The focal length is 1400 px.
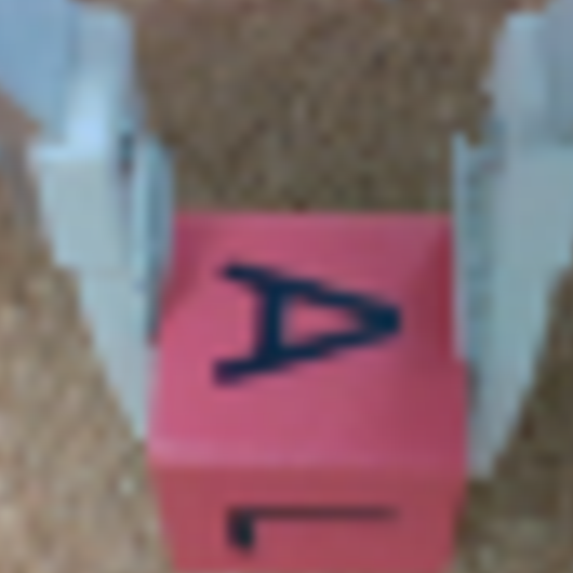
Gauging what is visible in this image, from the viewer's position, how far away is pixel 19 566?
8.41 inches

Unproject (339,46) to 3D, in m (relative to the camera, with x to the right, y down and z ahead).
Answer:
(0.010, -0.044, 0.259)

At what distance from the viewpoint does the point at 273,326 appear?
0.587ft

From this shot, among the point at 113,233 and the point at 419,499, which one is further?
the point at 419,499

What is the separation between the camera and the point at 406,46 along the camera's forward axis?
0.26 meters

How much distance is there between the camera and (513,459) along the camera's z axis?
21.5 centimetres

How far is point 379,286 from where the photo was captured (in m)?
0.18

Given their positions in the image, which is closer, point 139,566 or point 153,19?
point 139,566

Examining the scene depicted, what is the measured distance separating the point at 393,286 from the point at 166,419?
3.4 centimetres

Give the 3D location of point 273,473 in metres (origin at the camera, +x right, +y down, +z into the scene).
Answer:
(-0.002, 0.024, 0.176)

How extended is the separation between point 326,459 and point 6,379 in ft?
0.25

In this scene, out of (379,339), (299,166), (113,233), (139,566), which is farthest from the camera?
(299,166)

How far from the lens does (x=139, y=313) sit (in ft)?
0.56

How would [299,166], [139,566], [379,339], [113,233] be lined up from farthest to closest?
1. [299,166]
2. [139,566]
3. [379,339]
4. [113,233]

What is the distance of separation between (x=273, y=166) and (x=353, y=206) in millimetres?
17

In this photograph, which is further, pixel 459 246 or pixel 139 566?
pixel 139 566

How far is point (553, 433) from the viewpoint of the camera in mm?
217

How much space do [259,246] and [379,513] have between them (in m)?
0.04

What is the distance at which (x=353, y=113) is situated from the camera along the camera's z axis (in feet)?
0.82

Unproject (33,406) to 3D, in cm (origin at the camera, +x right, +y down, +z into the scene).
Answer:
(-4.1, 1.9, 22.7)

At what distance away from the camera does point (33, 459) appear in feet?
0.73

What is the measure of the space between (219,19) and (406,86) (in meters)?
0.04

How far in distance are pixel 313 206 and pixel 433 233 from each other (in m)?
0.06
